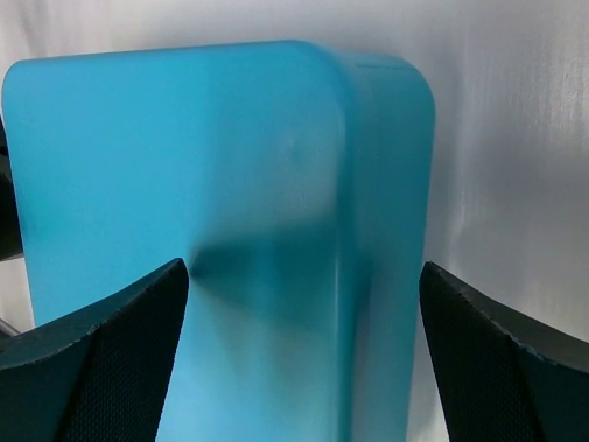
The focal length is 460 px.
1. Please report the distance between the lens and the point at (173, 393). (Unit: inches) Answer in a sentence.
In camera coordinates, the point at (173, 393) has a depth of 6.9 inches.
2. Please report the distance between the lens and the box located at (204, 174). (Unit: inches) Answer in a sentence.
In camera coordinates, the box located at (204, 174) has a depth of 5.6 inches.
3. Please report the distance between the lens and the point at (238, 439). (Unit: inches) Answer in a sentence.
In camera coordinates, the point at (238, 439) has a depth of 6.2 inches.
